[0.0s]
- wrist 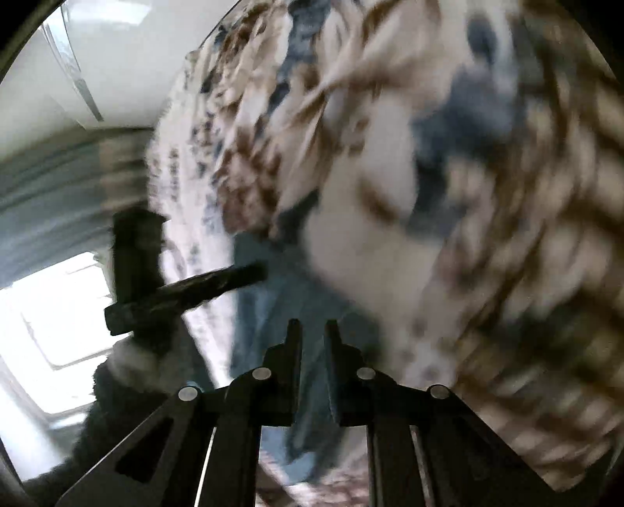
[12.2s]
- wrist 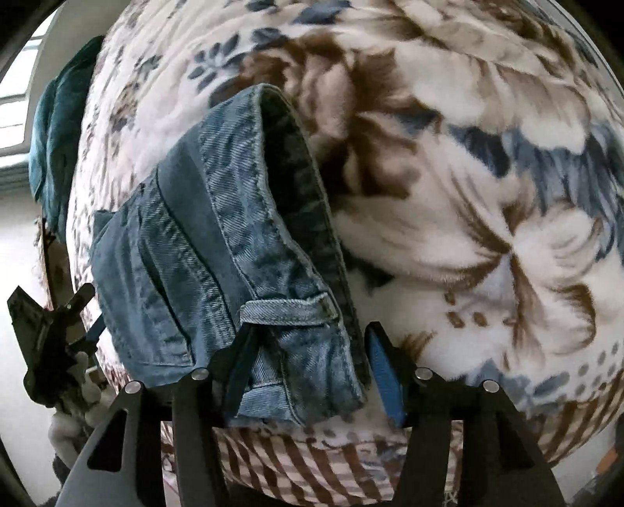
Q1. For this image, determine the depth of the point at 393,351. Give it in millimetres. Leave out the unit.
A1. 86

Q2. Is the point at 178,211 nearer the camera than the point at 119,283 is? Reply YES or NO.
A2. YES.

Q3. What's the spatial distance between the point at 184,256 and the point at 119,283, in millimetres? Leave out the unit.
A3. 85

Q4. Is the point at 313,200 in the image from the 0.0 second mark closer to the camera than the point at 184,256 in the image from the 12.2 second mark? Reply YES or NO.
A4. NO.

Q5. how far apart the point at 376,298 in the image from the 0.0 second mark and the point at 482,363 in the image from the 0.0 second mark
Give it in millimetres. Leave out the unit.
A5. 79

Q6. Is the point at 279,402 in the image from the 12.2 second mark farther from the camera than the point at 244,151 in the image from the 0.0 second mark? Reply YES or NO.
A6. NO.

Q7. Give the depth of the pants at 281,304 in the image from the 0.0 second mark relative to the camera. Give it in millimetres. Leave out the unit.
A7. 227

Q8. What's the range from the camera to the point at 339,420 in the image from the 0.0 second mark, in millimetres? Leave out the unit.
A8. 63

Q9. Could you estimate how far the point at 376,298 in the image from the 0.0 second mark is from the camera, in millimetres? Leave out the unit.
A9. 148

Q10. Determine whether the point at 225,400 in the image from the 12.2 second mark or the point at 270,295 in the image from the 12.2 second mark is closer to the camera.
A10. point at 225,400 in the image from the 12.2 second mark

